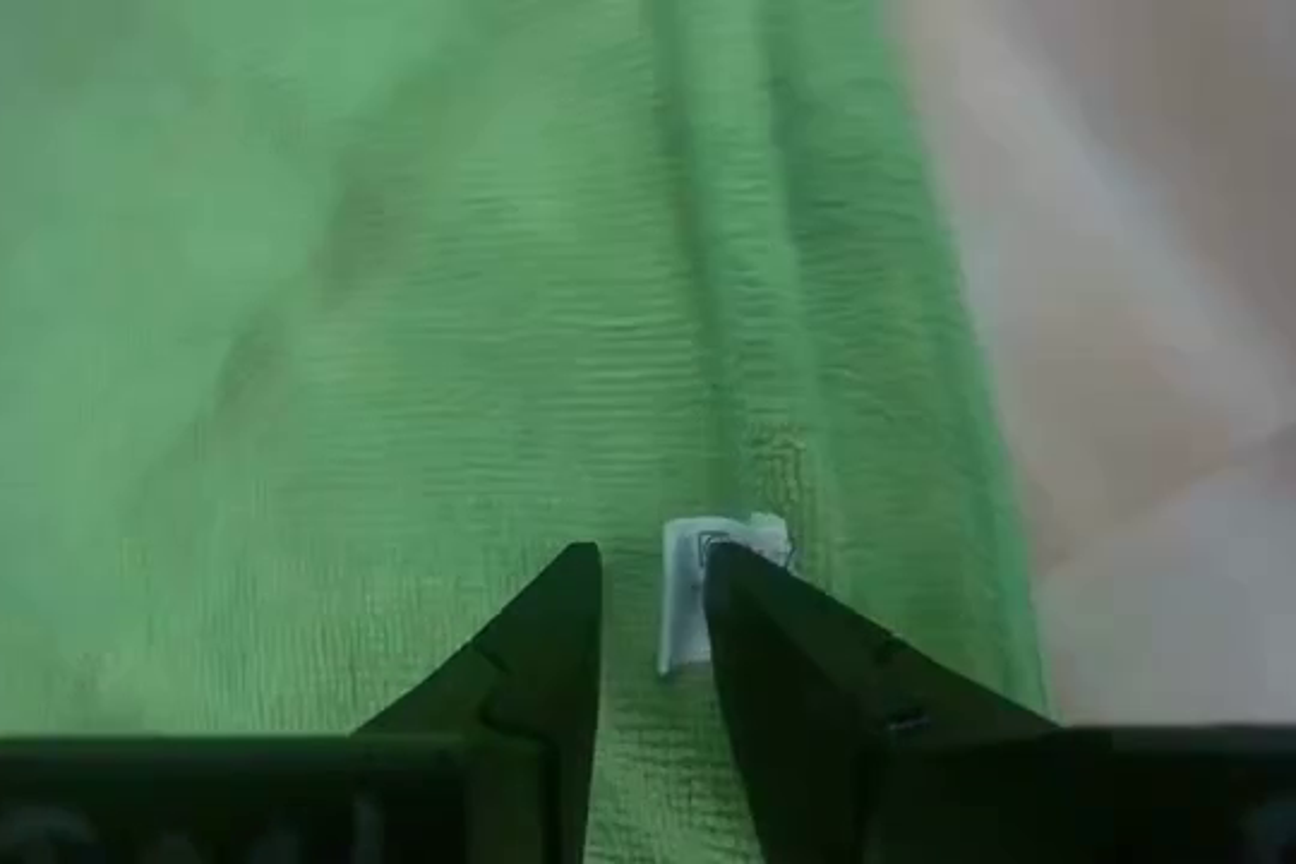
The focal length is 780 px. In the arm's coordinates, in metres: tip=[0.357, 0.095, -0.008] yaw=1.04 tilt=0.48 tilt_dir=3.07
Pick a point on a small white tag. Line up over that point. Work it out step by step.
Small white tag: pixel (690, 531)
Where the gripper would land: (660, 562)
Error right in the image ≈ 0.005 m
Error up in the image ≈ 0.005 m
Image right, in the arm's axes = (cos(yaw), sin(yaw)) = (cos(1.04), sin(1.04)) = (0.506, 0.862)
Image up, in the arm's axes = (-sin(yaw), cos(yaw)) = (-0.862, 0.506)
Move = error right × image right + error up × image up = 0.005 × (0.506, 0.862) + 0.005 × (-0.862, 0.506) = (-0.002, 0.007) m
New position = tip + move = (0.357, 0.095) + (-0.002, 0.007) = (0.355, 0.102) m
Distance to move = √((-0.002)² + 0.007²) = 0.007 m
Lined up already (within 0.02 m)? 0.007 < 0.02, so yes
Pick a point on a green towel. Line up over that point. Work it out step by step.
Green towel: pixel (339, 298)
Where the gripper would land: (660, 562)
Error right in the image ≈ -0.053 m
Error up in the image ≈ 0.043 m
Image right, in the arm's axes = (cos(yaw), sin(yaw)) = (cos(1.04), sin(1.04)) = (0.506, 0.862)
Image up, in the arm's axes = (-sin(yaw), cos(yaw)) = (-0.862, 0.506)
Move = error right × image right + error up × image up = -0.053 × (0.506, 0.862) + 0.043 × (-0.862, 0.506) = (-0.064, -0.024) m
New position = tip + move = (0.357, 0.095) + (-0.064, -0.024) = (0.293, 0.071) m
Distance to move = √((-0.064)² + (-0.024)²) = 0.068 m
Lined up already (within 0.02 m)? 0.068 ≥ 0.02, so no
